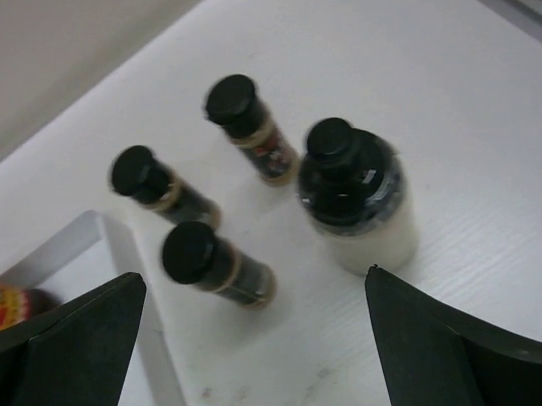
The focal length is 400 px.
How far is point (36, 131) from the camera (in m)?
0.546
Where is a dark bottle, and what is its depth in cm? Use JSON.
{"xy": [198, 259], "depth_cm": 23.6}
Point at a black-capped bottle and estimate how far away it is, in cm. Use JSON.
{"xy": [140, 178], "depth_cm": 28.0}
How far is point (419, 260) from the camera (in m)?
0.290
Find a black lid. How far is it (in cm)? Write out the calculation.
Position in the image: (235, 108)
Edges: (215, 84), (258, 128)
Apparent span = √((258 − 215)² + (128 − 84)²) = 62 px
Physical span ≈ 4.4 cm
Depth = focal length × physical span ÷ apparent span = 400 × 4.4 ÷ 62 = 28.4 cm
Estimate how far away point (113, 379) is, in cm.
12.0
